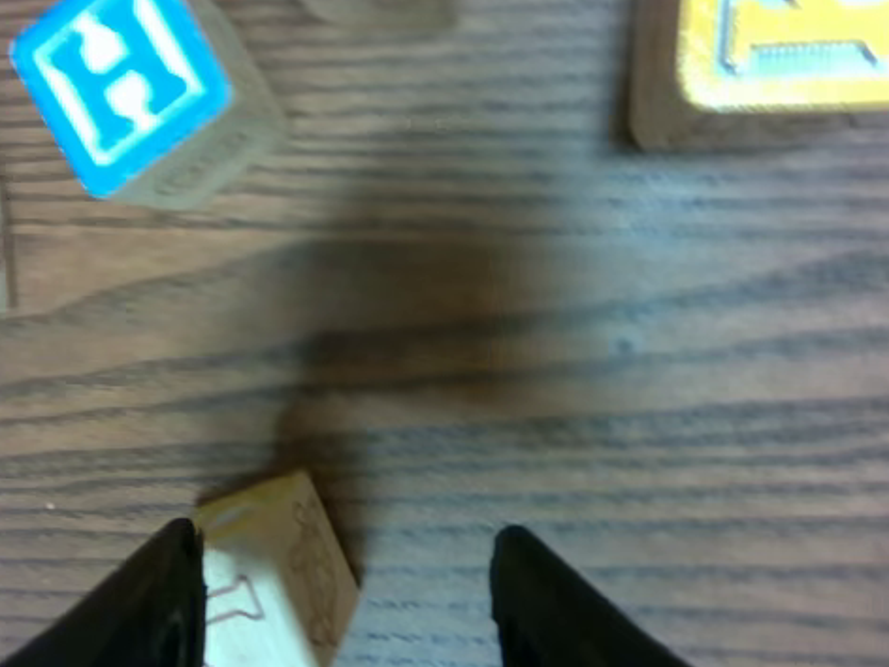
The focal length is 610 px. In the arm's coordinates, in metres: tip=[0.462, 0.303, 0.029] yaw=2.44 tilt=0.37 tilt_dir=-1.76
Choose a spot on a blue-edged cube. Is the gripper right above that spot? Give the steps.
Blue-edged cube: at (138, 72)
Where the gripper would land: (391, 481)
Offset right in the image: about -0.037 m
Offset up in the image: about 0.075 m
Image right, in the arm's axes = (cos(yaw), sin(yaw)) = (cos(2.44), sin(2.44)) = (-0.764, 0.645)
Image up, in the arm's axes = (-sin(yaw), cos(yaw)) = (-0.645, -0.764)
Move = offset right * image right + offset up * image up = -0.037 * (-0.764, 0.645) + 0.075 * (-0.645, -0.764) = (-0.020, -0.081) m
Target = tip + move = (0.462, 0.303) + (-0.020, -0.081) = (0.442, 0.222) m
Distance to move = sqrt((-0.020)^2 + (-0.081)^2) = 0.083 m
Lined up (within 0.02 m)? 0.083 >= 0.02, so no
